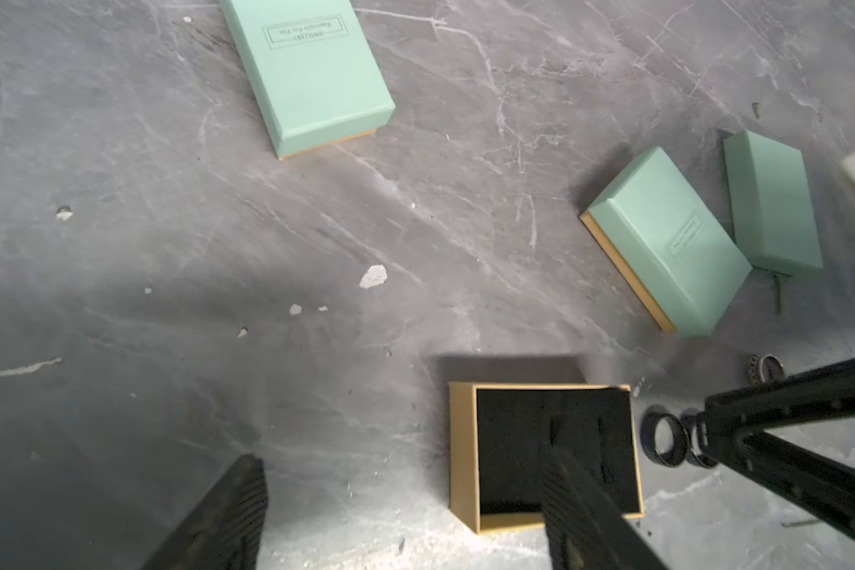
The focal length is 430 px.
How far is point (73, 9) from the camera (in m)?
0.18
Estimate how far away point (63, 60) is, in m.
0.17
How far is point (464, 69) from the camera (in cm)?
23.7
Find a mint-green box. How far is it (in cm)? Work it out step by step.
Pixel: (314, 75)
Edges: (243, 62), (356, 20)
Size in the image = sqrt((356 - 243)**2 + (62 - 20)**2) = 121 px
Physical size ~ 5.0 cm
Distance from the camera = focal length * physical size / size in the image = 430 * 5.0 / 121 = 17.8 cm
